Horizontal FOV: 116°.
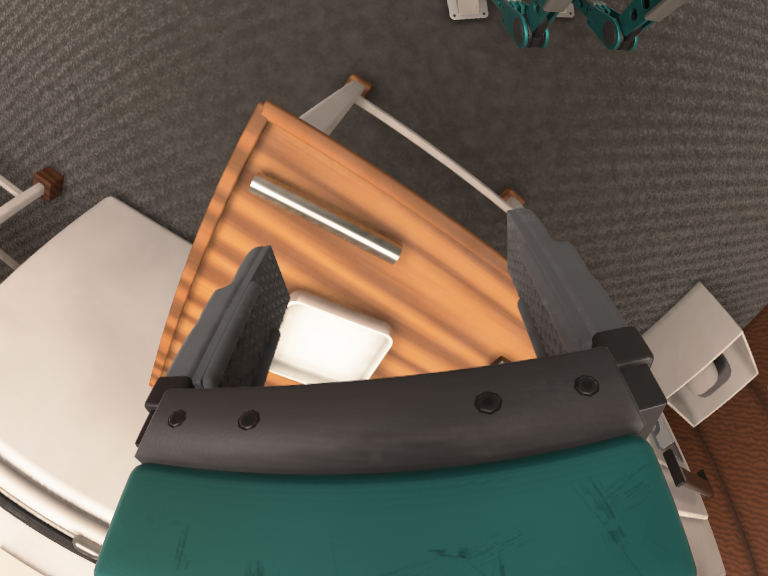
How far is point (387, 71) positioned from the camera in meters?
1.005

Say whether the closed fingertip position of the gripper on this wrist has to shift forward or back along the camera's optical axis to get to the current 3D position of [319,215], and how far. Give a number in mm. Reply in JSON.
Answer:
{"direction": "forward", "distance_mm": 196}

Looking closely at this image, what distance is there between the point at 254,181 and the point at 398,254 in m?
0.156

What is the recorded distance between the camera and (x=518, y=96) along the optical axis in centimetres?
102.7

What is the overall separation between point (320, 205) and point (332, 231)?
28 millimetres

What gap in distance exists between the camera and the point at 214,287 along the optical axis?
0.427m

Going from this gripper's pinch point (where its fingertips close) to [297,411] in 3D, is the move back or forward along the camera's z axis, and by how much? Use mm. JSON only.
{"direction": "back", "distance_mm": 88}

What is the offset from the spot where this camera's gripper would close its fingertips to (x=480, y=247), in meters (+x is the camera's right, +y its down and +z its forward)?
(0.096, -0.028, 0.225)

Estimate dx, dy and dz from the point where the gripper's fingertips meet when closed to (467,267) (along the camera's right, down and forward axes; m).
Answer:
(0.087, -0.009, 0.249)

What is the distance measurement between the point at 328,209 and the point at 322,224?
0.016 m

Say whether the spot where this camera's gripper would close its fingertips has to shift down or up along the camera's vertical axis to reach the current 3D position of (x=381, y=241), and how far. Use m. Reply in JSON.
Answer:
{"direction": "up", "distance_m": 0.032}

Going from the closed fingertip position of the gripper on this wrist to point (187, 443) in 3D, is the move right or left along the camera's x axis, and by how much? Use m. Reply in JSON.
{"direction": "left", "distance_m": 0.040}

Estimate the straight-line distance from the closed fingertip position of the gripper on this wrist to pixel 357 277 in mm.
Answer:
262

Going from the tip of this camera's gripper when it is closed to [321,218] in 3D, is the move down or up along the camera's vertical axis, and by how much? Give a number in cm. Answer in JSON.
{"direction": "up", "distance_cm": 5.3}

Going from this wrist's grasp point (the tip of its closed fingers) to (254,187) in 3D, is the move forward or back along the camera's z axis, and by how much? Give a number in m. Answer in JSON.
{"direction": "forward", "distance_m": 0.179}

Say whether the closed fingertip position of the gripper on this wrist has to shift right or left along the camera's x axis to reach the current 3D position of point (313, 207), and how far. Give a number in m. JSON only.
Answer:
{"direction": "left", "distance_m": 0.069}

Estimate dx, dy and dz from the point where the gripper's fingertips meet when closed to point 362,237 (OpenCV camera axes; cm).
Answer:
(-2.3, -3.5, 20.8)

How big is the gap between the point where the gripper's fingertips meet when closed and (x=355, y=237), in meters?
0.213

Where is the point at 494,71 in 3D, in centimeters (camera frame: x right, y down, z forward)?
(33.5, -65.6, 98.7)

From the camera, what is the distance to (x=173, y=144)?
1128mm
